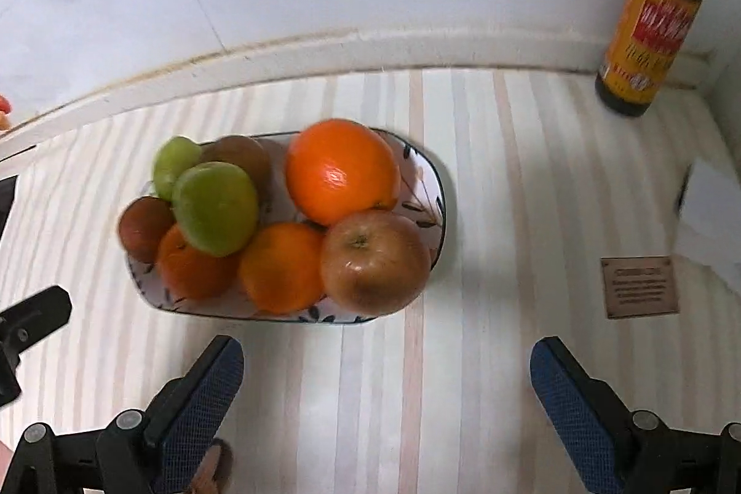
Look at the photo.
If the red apple and the small brown card near (640, 286) swapped places, which one would move rightward in the picture, the small brown card near (640, 286) or the red apple?
a) the red apple b) the small brown card
a) the red apple
An arrow in the image starts at the small brown card near (640, 286) and ends at the red apple. Ignoring vertical movement, which way does it point, right or left?
a) right b) left
b) left
